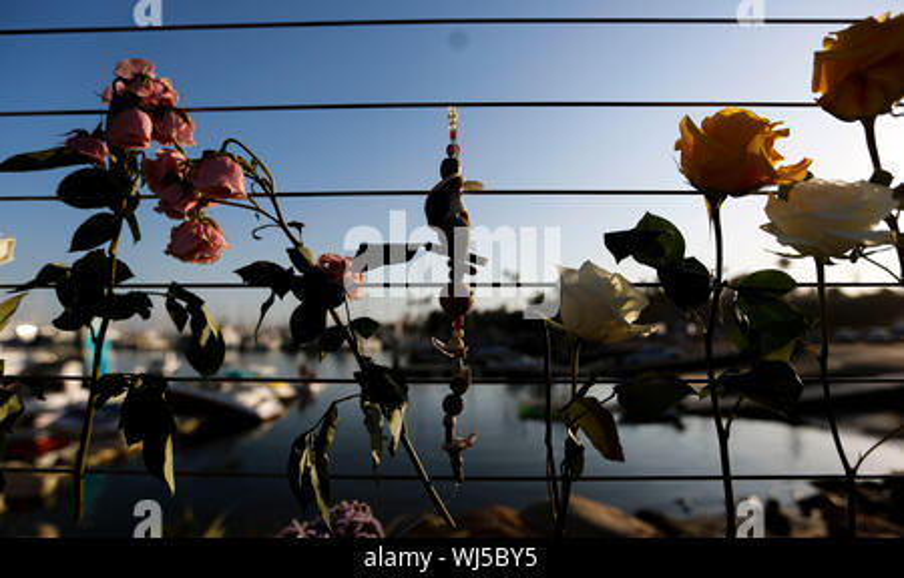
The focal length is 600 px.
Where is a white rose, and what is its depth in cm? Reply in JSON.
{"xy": [830, 215], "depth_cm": 37.1}
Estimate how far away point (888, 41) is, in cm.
37.3
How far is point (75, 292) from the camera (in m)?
0.48
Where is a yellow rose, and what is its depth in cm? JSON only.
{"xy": [734, 153], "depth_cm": 36.7}
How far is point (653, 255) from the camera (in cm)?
40.6
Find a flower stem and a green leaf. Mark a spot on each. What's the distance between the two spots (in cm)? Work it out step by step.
Flower stem: at (714, 390), depth ≈ 38.0 cm
Green leaf: at (324, 460), depth ≈ 45.8 cm
Difference across the image ≈ 27.3 cm
Depth difference = 45.8 - 38.0 = 7.8 cm
Total distance = √(difference across the image² + depth difference²) = √(27.3² + 7.8²) = 28.4 cm
